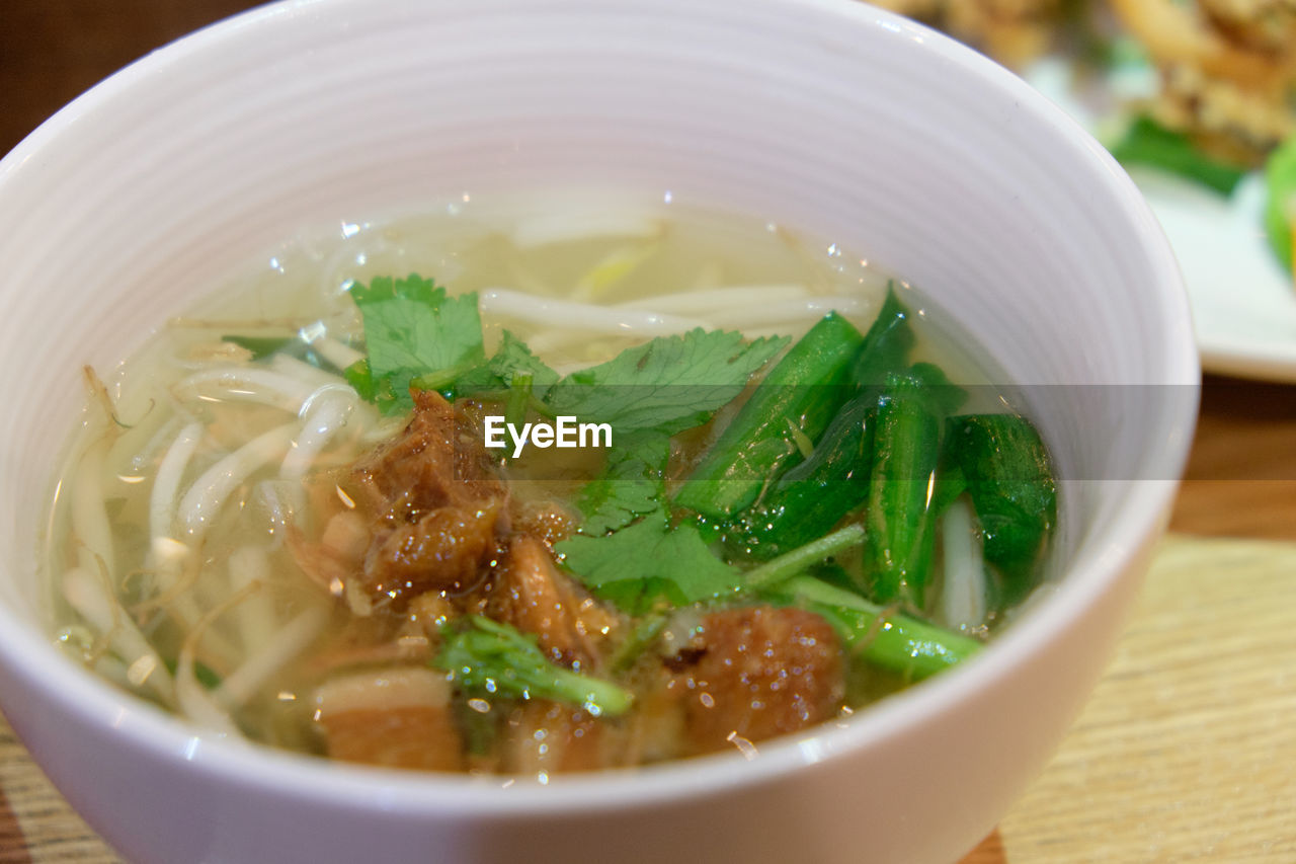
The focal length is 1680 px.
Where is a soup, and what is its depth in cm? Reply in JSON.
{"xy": [545, 497], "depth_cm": 20.8}
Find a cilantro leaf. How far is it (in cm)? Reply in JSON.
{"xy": [665, 380], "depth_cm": 21.5}
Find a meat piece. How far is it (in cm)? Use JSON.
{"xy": [428, 507], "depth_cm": 20.0}
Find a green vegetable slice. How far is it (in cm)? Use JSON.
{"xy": [772, 416], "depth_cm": 21.1}
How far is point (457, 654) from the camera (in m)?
0.184
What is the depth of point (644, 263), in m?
0.253
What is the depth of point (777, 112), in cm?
22.9
